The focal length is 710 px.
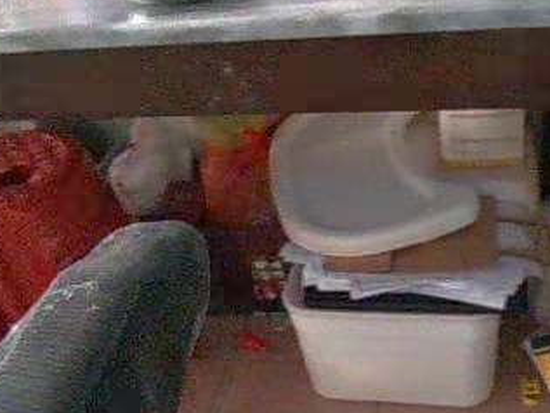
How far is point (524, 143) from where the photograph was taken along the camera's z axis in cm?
108.5

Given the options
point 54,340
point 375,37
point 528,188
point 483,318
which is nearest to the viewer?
point 54,340

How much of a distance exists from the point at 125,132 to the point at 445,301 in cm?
67.2

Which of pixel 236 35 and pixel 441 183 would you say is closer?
pixel 236 35

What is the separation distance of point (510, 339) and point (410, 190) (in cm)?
29.0

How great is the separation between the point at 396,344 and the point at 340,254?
158 millimetres

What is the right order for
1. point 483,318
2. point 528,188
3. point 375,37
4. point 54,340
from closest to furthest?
point 54,340 → point 375,37 → point 483,318 → point 528,188

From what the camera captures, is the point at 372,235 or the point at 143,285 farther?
the point at 372,235

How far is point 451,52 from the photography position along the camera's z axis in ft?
1.739

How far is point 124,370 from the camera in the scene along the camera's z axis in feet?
0.236

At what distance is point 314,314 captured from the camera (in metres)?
1.016

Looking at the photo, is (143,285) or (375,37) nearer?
(143,285)

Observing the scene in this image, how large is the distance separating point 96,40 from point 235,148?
2.102 feet

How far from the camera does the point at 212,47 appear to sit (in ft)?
1.932

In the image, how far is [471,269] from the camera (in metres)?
0.936

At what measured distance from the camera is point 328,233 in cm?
100.9

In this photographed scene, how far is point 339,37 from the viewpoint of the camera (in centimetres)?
54.4

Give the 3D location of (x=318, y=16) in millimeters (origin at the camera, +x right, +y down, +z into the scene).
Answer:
(34, -142, 529)

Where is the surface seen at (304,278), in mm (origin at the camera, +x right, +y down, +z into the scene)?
(44, 103, 1002)

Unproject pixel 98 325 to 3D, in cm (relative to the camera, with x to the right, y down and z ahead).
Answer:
(-1.7, 1.2, 7.2)

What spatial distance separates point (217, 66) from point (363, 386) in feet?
2.177

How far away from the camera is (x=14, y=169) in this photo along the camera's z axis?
0.985 m

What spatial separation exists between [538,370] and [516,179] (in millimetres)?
297
